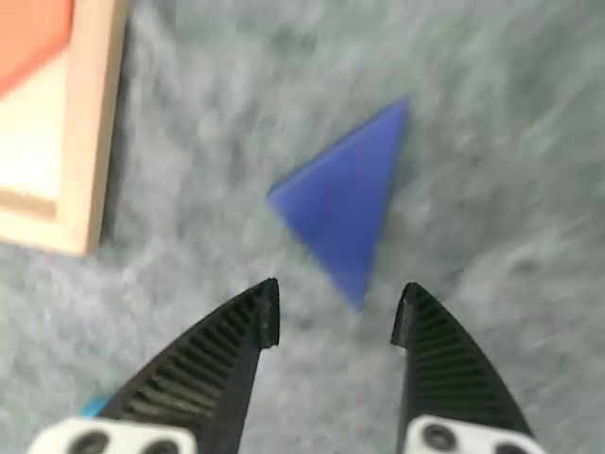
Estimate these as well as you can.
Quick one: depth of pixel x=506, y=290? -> approximately 0.139m
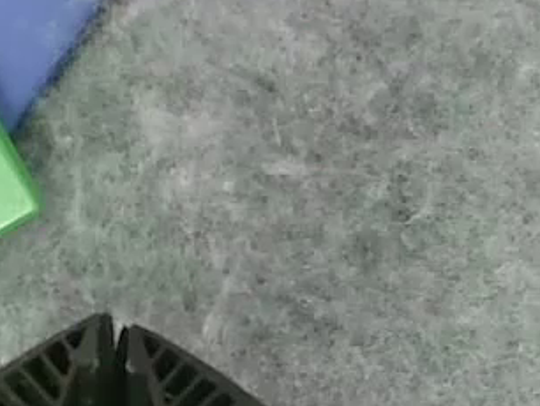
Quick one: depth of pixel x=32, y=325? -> approximately 0.131m
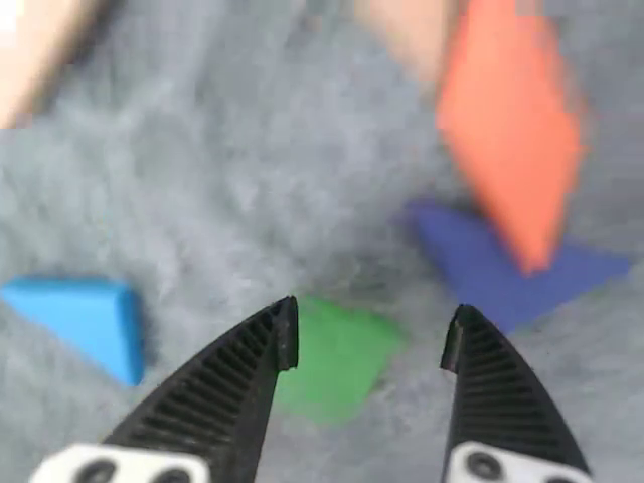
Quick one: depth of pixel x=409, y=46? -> approximately 0.115m
